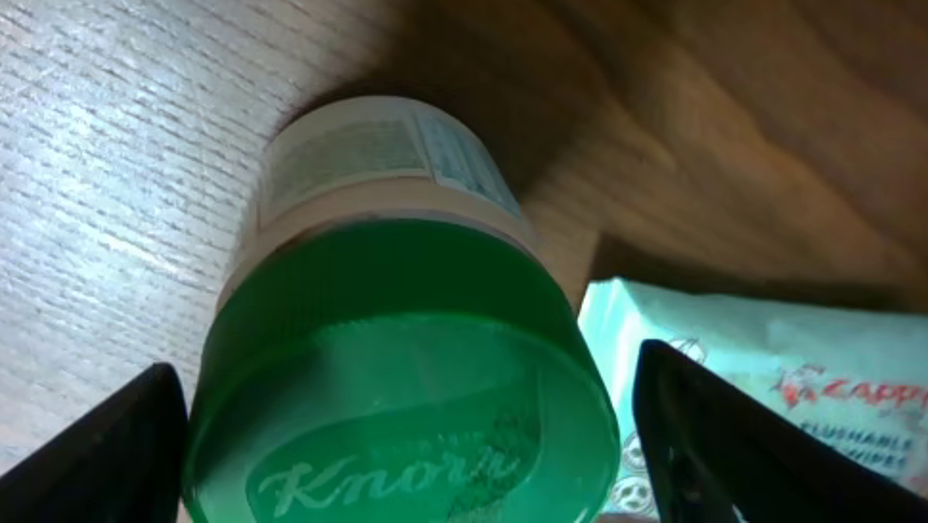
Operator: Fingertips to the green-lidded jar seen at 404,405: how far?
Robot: 1.1 cm
